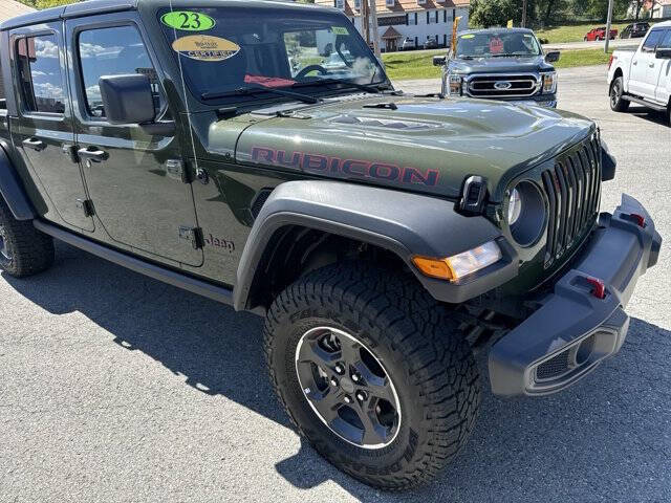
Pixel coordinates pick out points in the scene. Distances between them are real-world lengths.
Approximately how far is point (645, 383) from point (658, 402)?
6.4 inches

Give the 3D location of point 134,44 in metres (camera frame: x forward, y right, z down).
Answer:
(2.87, -1.04, -1.07)

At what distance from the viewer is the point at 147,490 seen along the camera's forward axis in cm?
238

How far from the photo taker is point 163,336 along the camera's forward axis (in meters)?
3.64

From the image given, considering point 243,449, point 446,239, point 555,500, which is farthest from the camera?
point 243,449

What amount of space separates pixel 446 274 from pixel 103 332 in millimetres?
2760

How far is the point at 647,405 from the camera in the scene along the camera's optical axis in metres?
2.71

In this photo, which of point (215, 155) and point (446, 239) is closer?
point (446, 239)

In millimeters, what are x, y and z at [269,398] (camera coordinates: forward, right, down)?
(2961, -350, 786)

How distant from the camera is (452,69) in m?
9.05

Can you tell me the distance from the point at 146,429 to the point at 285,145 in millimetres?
1578

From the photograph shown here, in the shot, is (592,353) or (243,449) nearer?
(592,353)

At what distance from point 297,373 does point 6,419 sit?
168cm

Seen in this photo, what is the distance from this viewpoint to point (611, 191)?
5949 mm

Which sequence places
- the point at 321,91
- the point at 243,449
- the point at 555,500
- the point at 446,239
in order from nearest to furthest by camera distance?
1. the point at 446,239
2. the point at 555,500
3. the point at 243,449
4. the point at 321,91

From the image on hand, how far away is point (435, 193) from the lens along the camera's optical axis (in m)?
2.01

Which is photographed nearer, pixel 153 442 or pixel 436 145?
pixel 436 145

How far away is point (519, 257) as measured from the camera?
81.5 inches

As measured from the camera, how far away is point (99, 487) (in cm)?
242

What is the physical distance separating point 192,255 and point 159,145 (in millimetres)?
591

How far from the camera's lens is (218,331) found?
12.0 feet

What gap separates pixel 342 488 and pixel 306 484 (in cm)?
15

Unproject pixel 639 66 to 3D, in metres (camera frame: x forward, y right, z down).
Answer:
(10.04, 5.49, -3.35)
